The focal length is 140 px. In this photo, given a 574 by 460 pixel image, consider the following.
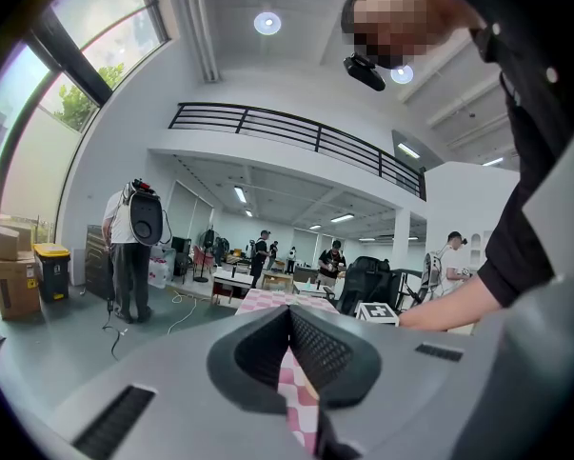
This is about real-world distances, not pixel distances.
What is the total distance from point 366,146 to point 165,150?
4099mm

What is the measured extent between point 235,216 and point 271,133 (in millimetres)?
4358

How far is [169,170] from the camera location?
2.706 meters

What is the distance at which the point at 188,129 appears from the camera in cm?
218.4

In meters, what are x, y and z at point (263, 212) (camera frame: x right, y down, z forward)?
(-1.035, -0.749, 6.144)

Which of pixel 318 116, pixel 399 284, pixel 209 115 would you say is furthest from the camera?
pixel 318 116

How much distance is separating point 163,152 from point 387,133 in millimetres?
5296

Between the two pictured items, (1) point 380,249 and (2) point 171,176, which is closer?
(2) point 171,176

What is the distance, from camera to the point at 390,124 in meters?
2.995

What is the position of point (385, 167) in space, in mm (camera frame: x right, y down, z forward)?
(2277, -1461, 2779)

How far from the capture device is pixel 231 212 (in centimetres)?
607.7

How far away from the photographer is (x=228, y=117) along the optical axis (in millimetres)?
2334

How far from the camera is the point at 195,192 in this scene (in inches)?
166.03

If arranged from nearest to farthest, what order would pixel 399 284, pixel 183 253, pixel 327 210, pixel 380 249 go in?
pixel 399 284, pixel 183 253, pixel 327 210, pixel 380 249

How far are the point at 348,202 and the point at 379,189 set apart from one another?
1232 millimetres

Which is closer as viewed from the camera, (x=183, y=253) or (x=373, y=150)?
(x=373, y=150)

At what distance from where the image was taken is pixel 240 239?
6.103 metres

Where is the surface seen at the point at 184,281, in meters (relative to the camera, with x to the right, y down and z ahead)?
(-2.560, 1.272, 2.987)

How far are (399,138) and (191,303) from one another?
6960mm

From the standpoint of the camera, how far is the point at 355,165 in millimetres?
2689

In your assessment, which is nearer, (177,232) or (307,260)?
(177,232)

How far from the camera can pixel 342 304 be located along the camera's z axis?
1.487 meters

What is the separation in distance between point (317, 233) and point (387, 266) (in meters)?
4.338
